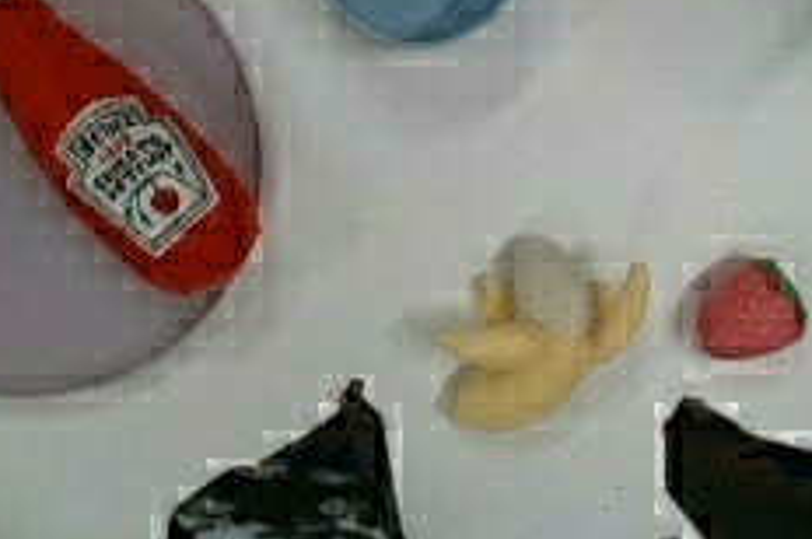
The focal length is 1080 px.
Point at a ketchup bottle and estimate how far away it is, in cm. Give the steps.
Position in the image: (141, 176)
Opposite edges: (31, 149), (125, 64)
Apparent span = sqrt((125 - 31)^2 + (149 - 64)^2) = 127 px
Physical span: about 6.2 cm
Distance = focal length * physical span / apparent span = 1080 * 6.2 / 127 = 52.7 cm
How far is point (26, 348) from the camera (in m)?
0.57
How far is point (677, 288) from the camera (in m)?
0.59
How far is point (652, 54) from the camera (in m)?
0.59
